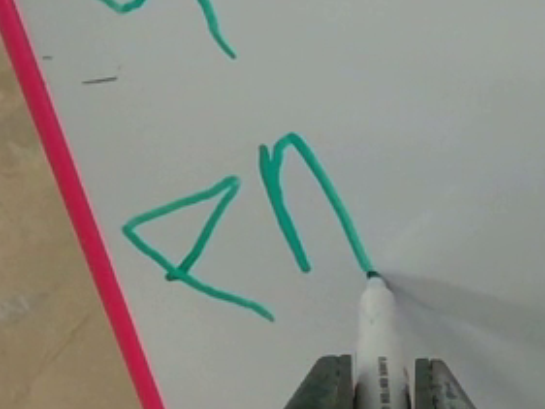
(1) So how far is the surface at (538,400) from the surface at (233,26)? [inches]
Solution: 4.4
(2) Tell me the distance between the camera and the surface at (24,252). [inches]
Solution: 14.0
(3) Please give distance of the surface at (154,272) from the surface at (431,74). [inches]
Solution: 3.3
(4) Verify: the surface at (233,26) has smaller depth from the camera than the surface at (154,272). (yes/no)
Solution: yes
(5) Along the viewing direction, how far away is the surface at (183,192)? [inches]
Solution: 7.8
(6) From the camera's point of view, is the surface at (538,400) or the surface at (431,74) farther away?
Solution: surface at (538,400)
